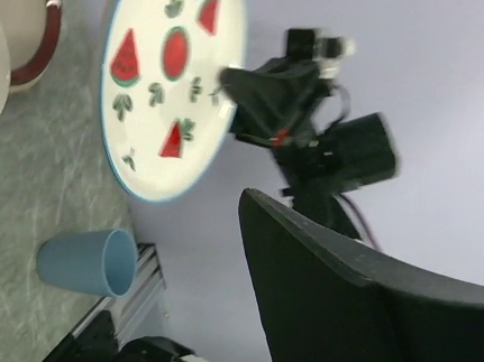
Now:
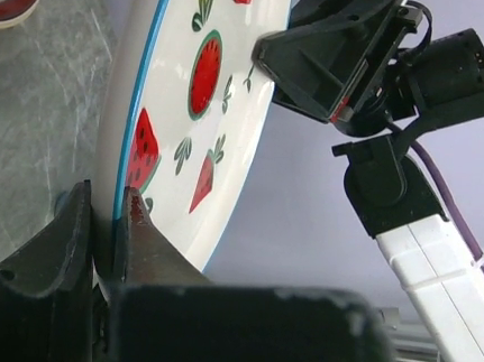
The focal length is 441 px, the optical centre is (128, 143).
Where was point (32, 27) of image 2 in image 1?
[34, 95]
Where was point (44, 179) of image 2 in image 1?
[31, 227]
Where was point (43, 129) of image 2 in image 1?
[34, 182]
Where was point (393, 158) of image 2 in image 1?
moved
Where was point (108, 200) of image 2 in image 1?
moved
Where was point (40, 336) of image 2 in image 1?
on the gripper
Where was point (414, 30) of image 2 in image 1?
moved
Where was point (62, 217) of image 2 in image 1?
on the gripper
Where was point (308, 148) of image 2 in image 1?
hidden
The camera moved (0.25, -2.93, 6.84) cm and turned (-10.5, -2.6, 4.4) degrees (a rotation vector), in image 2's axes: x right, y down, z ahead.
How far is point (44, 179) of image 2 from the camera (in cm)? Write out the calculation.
In image 1: (31, 227)
Lens distortion: small
Corrected for the turn = (31, 227) rotated by (10.5, 2.6, -4.4) degrees = (57, 151)
Shift in y = 151 − 179 = -28 px
Pixels from centre = 151 − 143 = 8 px
Depth = (focal length × move down − pixels from centre × move ahead) / shift = (441 × (-2.93) − 8 × 6.84) / (-28) = (-1292.13 − 54.72) / (-28) = -1346.85 / (-28) = 48.1 cm
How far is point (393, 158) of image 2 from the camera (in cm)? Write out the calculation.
In image 1: it moved, so can't triangulate
Depth by eye ≈ 34.8 cm
